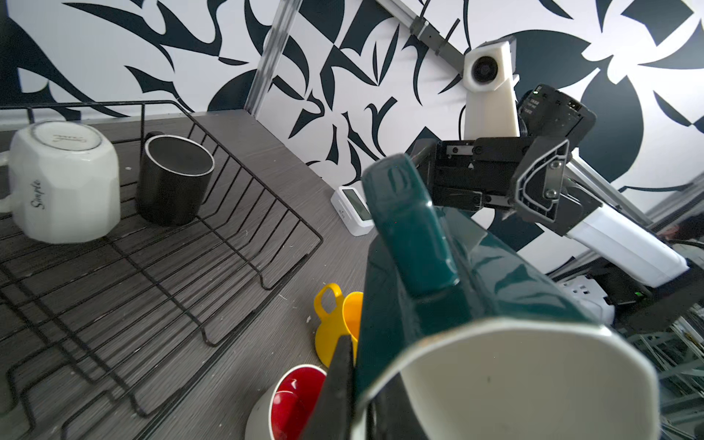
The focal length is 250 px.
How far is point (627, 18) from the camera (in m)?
0.486
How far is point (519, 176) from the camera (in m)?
0.164
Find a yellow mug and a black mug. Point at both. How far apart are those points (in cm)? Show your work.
Yellow mug: at (338, 323), depth ~ 35.9 cm
Black mug: at (177, 165), depth ~ 32.7 cm
Gap across the image ~ 29.9 cm
Depth gap = 35.9 - 32.7 = 3.2 cm
Straight-line distance = sqrt(gap across the image**2 + depth gap**2) = sqrt(29.9**2 + 3.2**2) = 30.1 cm
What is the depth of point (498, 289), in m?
0.065
